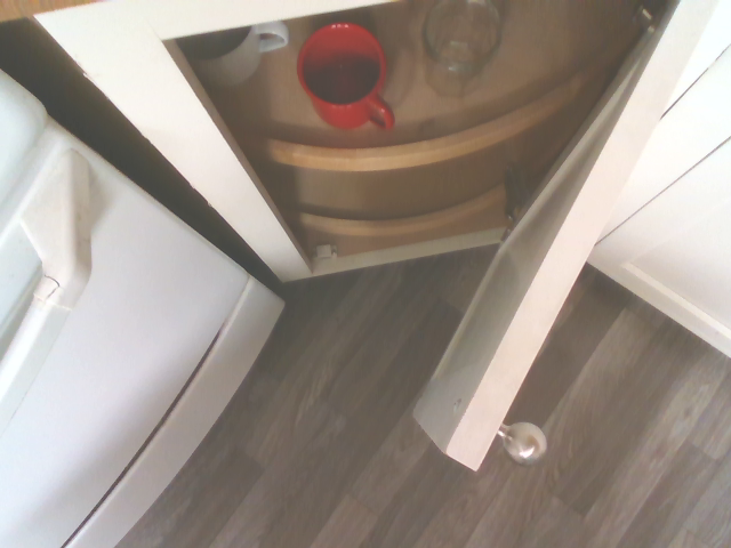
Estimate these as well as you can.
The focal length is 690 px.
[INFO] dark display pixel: Not in this picture
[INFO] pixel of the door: (x=548, y=262)
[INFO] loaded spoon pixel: Not visible
